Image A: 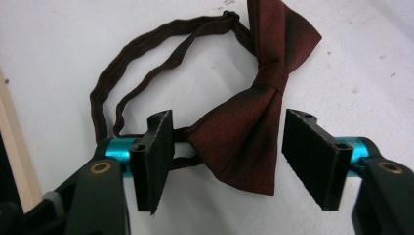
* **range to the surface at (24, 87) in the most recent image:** 13.5 centimeters
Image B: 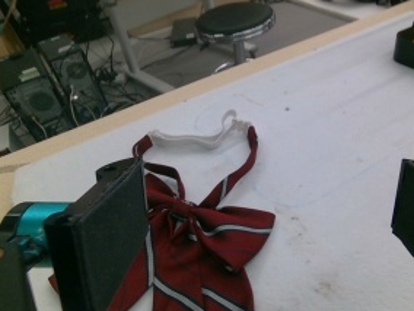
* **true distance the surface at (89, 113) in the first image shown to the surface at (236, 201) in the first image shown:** 10.2 centimeters
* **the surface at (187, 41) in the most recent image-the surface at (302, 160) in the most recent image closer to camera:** The surface at (302, 160) in the most recent image
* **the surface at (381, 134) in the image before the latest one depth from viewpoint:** 13.0 centimeters
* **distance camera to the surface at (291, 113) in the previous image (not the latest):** 9.3 centimeters
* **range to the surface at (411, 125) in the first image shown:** 13.3 centimeters
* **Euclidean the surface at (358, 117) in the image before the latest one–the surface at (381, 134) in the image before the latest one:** 1.7 centimeters
